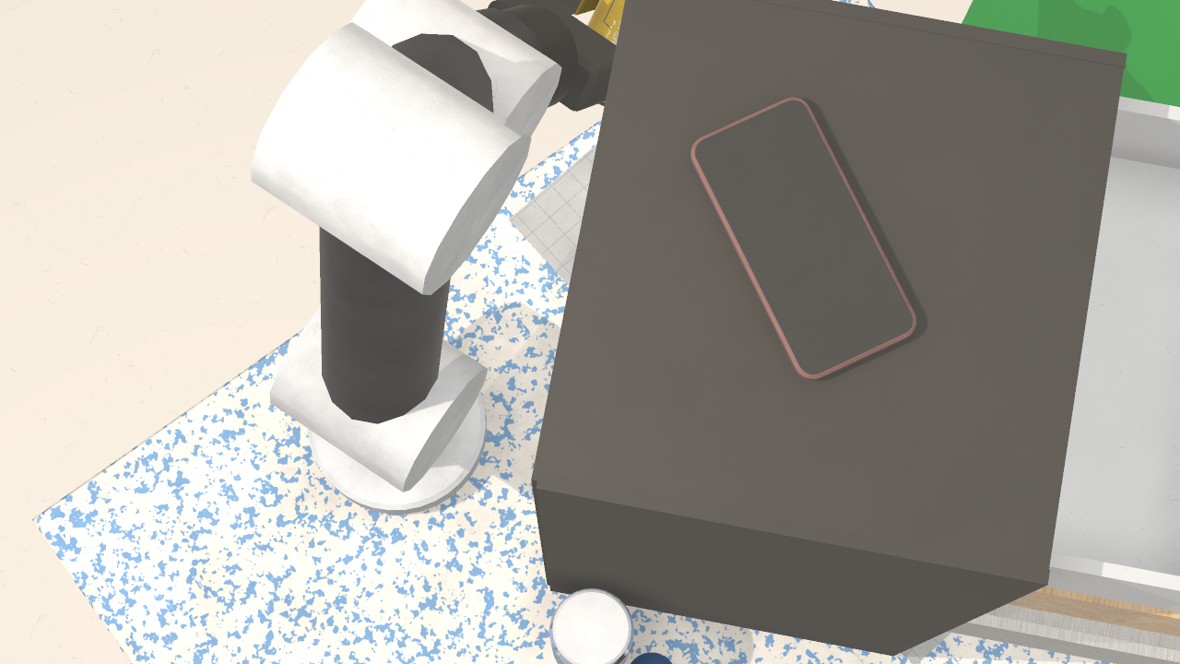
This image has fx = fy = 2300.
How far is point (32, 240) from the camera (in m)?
2.786
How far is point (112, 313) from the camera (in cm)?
276.8
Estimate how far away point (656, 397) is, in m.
1.248
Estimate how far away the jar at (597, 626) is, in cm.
169.0
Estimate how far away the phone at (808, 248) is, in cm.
127.9
